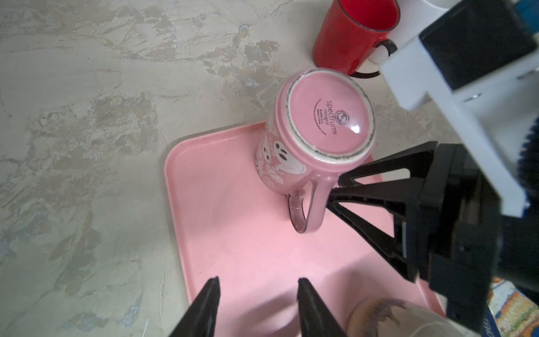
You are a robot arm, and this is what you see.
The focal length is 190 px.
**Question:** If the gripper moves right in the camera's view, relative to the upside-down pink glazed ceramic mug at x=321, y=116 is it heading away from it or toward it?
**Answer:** Toward it.

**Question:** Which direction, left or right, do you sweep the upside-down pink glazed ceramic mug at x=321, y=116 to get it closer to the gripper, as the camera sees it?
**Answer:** Left.

